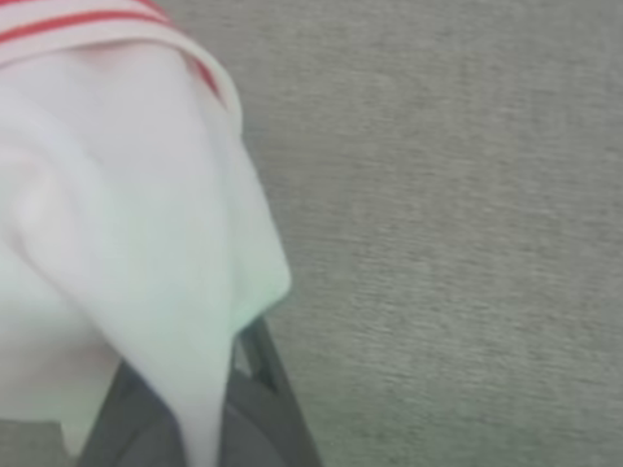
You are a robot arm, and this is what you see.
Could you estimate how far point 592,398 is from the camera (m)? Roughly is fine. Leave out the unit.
0.18

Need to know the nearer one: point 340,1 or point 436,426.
point 436,426

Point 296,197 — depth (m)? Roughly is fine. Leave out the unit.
0.18

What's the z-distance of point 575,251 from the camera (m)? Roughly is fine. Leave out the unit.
0.19

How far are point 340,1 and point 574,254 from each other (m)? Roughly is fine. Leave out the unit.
0.10

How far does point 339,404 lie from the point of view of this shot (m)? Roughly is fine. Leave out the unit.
0.17

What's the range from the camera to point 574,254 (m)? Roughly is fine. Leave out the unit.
0.19

